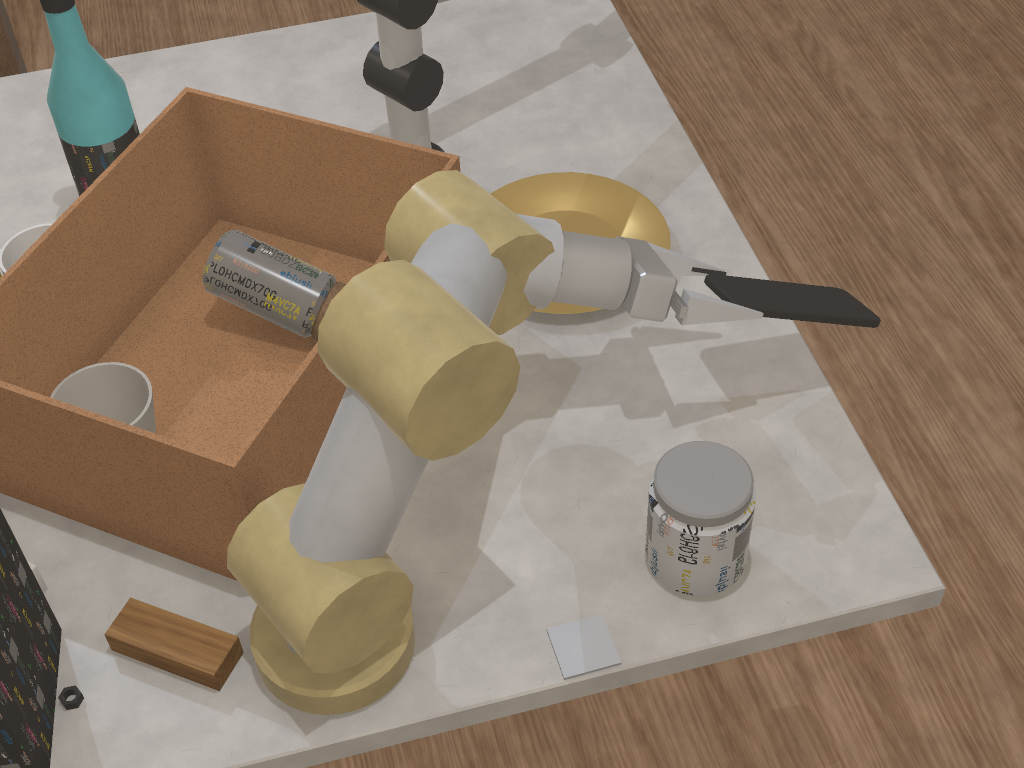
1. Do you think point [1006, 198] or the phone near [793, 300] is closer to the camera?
the phone near [793, 300]
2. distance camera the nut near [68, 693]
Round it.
1.1 m
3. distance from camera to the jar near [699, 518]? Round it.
1.1 m
